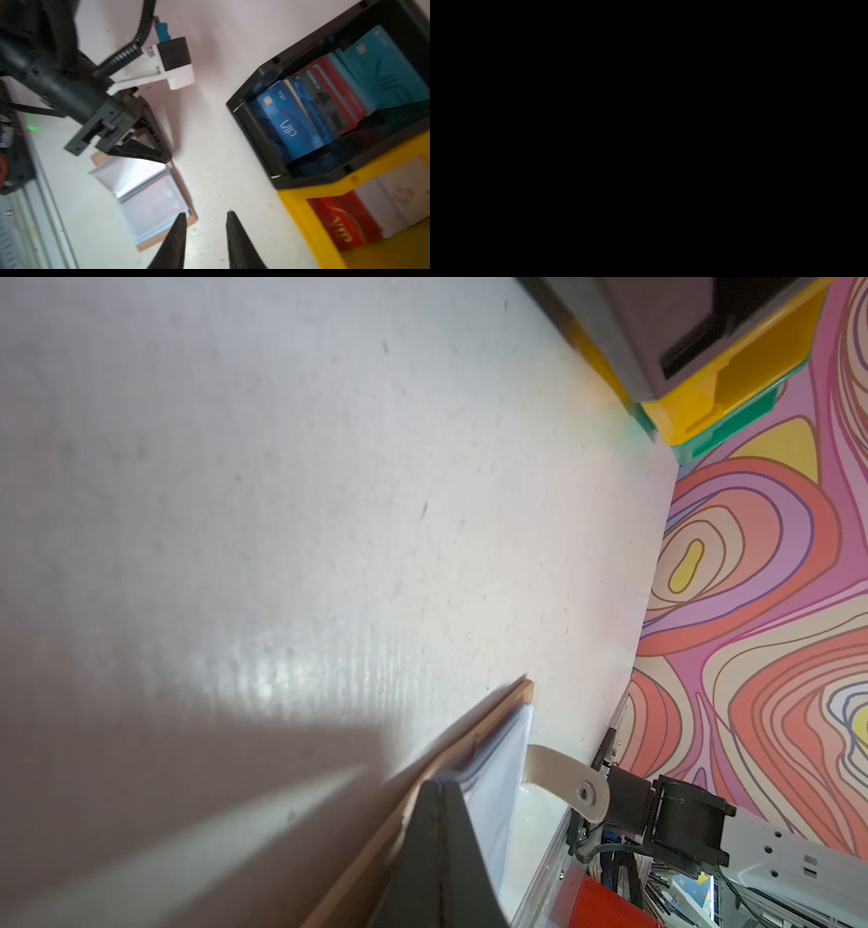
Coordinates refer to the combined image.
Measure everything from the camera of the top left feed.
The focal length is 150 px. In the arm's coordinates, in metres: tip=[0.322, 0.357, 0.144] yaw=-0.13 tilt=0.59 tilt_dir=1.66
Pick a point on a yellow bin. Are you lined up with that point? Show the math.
Yellow bin: at (302, 210)
Going straight down, the gripper lands at: (217, 180)
Offset right in the image ~ 0.097 m
Offset up in the image ~ -0.022 m
Image right, in the arm's axes = (cos(yaw), sin(yaw)) = (cos(-0.13), sin(-0.13)) = (0.992, -0.130)
Image up, in the arm's axes = (-sin(yaw), cos(yaw)) = (0.130, 0.992)
Move = offset right * image right + offset up * image up = 0.097 * (0.992, -0.130) + (-0.022) * (0.130, 0.992) = (0.093, -0.034) m
Goal = tip + move = (0.322, 0.357) + (0.093, -0.034) = (0.415, 0.323) m
Distance to move = sqrt(0.093**2 + (-0.034)**2) = 0.099 m
Lined up (within 0.02 m)? 0.099 >= 0.02, so no
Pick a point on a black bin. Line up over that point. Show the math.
Black bin: at (309, 171)
Going straight down, the gripper lands at: (217, 180)
Offset right in the image ~ 0.097 m
Offset up in the image ~ 0.019 m
Image right, in the arm's axes = (cos(yaw), sin(yaw)) = (cos(-0.13), sin(-0.13)) = (0.992, -0.130)
Image up, in the arm's axes = (-sin(yaw), cos(yaw)) = (0.130, 0.992)
Move = offset right * image right + offset up * image up = 0.097 * (0.992, -0.130) + 0.019 * (0.130, 0.992) = (0.099, 0.006) m
Goal = tip + move = (0.322, 0.357) + (0.099, 0.006) = (0.421, 0.363) m
Distance to move = sqrt(0.099**2 + 0.006**2) = 0.099 m
Lined up already (within 0.02 m)? 0.099 >= 0.02, so no
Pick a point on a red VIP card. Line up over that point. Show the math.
Red VIP card: at (339, 225)
Going straight down, the gripper lands at: (217, 180)
Offset right in the image ~ 0.151 m
Offset up in the image ~ -0.048 m
Image right, in the arm's axes = (cos(yaw), sin(yaw)) = (cos(-0.13), sin(-0.13)) = (0.992, -0.130)
Image up, in the arm's axes = (-sin(yaw), cos(yaw)) = (0.130, 0.992)
Move = offset right * image right + offset up * image up = 0.151 * (0.992, -0.130) + (-0.048) * (0.130, 0.992) = (0.144, -0.067) m
Goal = tip + move = (0.322, 0.357) + (0.144, -0.067) = (0.466, 0.290) m
Distance to move = sqrt(0.144**2 + (-0.067)**2) = 0.159 m
Lined up already (within 0.02 m)? 0.159 >= 0.02, so no
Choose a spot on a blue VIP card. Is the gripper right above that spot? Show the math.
Blue VIP card: at (288, 125)
Going straight down, the gripper lands at: (217, 180)
Offset right in the image ~ 0.094 m
Offset up in the image ~ 0.070 m
Image right, in the arm's axes = (cos(yaw), sin(yaw)) = (cos(-0.13), sin(-0.13)) = (0.992, -0.130)
Image up, in the arm's axes = (-sin(yaw), cos(yaw)) = (0.130, 0.992)
Move = offset right * image right + offset up * image up = 0.094 * (0.992, -0.130) + 0.070 * (0.130, 0.992) = (0.102, 0.057) m
Goal = tip + move = (0.322, 0.357) + (0.102, 0.057) = (0.424, 0.414) m
Distance to move = sqrt(0.102**2 + 0.057**2) = 0.117 m
Lined up (within 0.02 m)? 0.117 >= 0.02, so no
